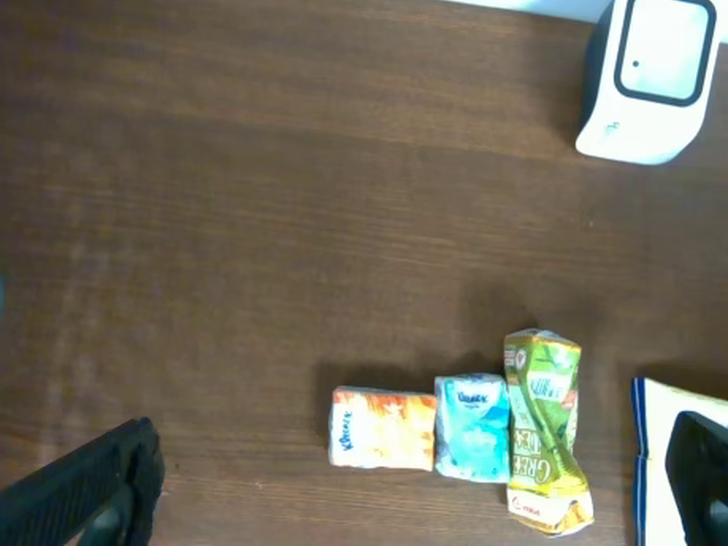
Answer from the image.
Is the breadth of the small teal packet at pixel [471, 421] smaller than 0.025 m? -> no
What's the range from the camera to the green packet at pixel [549, 489]? -> 0.348 m
The small teal packet at pixel [471, 421] — real length? -> 0.072 m
For the log: distance between the small teal packet at pixel [471, 421] and the green packet at pixel [549, 489]? -> 0.068 m
